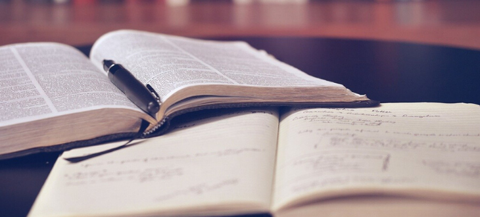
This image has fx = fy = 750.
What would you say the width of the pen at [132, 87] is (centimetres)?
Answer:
Close to 1.4 cm.
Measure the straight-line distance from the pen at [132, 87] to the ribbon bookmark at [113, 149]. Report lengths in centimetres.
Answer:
They're about 6.1 cm apart.
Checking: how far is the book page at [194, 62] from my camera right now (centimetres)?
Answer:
It's 59.6 cm away.
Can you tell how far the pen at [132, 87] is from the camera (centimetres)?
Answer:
Looks like 53.8 cm.
